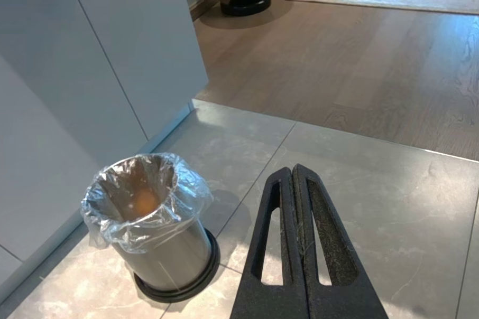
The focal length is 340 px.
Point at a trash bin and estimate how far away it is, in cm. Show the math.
Position in the image: (147, 198)
Edge pixels: (102, 169), (213, 274)
Span in pixels = √((213 - 102)² + (274 - 169)²) = 153 px
Physical span ≈ 35.7 cm
Distance = focal length × physical span / span in pixels = 340 × 35.7 / 153 = 79.3 cm
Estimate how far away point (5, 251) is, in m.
0.788
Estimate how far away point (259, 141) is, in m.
1.145
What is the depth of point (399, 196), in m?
0.925
